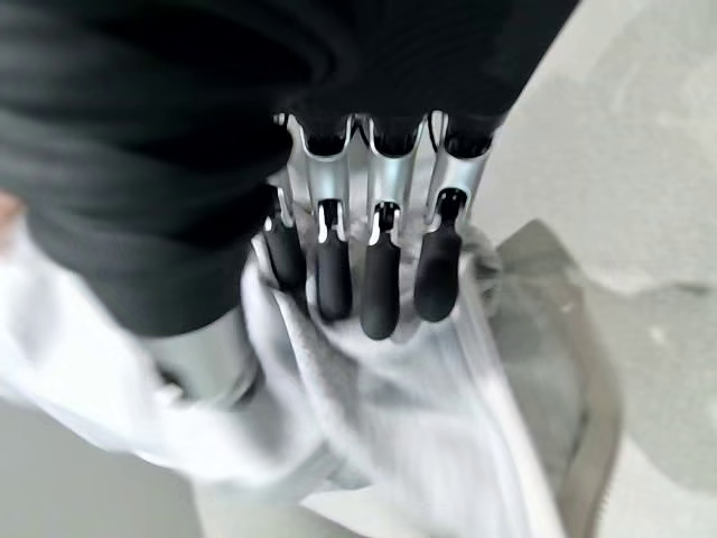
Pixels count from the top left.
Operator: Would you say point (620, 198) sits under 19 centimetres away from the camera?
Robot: No.
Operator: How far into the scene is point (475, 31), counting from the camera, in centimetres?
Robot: 6.0
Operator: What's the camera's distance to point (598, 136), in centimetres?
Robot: 28.2
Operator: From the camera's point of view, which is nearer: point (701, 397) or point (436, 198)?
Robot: point (436, 198)
